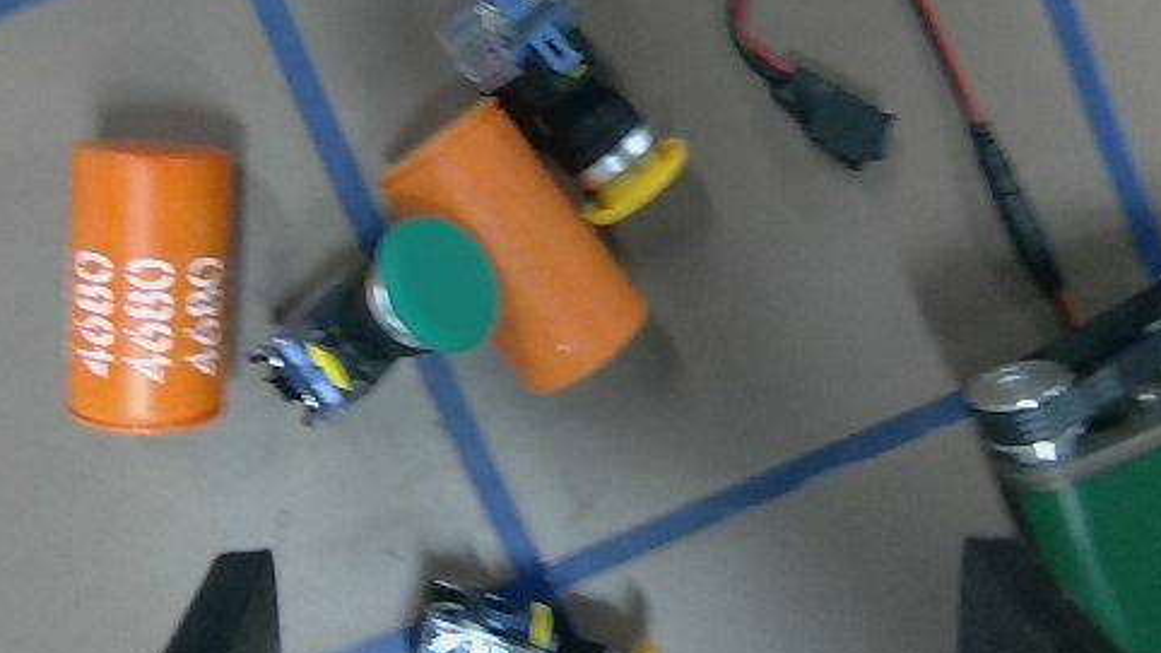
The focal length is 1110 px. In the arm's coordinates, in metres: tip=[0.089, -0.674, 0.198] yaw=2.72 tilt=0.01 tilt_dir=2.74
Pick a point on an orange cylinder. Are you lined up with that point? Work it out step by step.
Orange cylinder: pixel (572, 309)
Spot straight below the gripper: (556, 300)
Offset right in the image ≈ 0.004 m
Offset up in the image ≈ -0.002 m
Image right, in the arm's axes = (cos(yaw), sin(yaw)) = (cos(2.72), sin(2.72)) = (-0.912, 0.409)
Image up, in the arm's axes = (-sin(yaw), cos(yaw)) = (-0.409, -0.912)
Move = offset right × image right + offset up × image up = 0.004 × (-0.912, 0.409) + (-0.002) × (-0.409, -0.912) = (-0.003, 0.003) m
Goal = tip + move = (0.089, -0.674) + (-0.003, 0.003) = (0.086, -0.671) m
Distance to move = √((-0.003)² + 0.003²) = 0.004 m
Lined up (within 0.02 m)? 0.004 < 0.02, so yes
